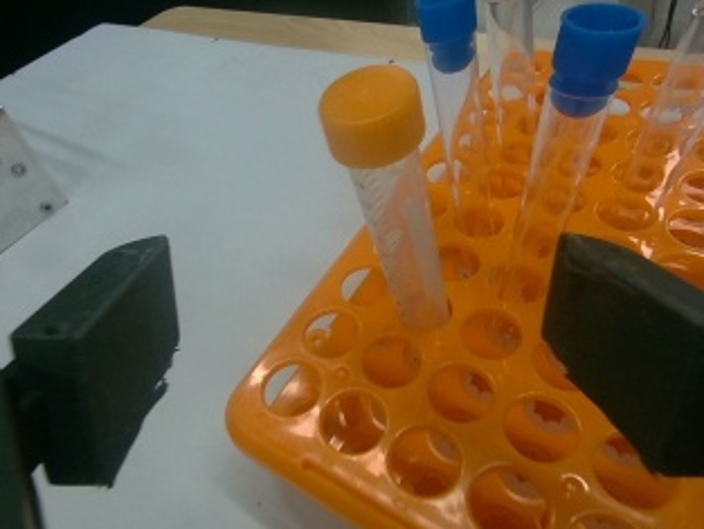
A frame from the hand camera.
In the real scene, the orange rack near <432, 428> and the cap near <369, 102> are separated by 88mm, point to point.
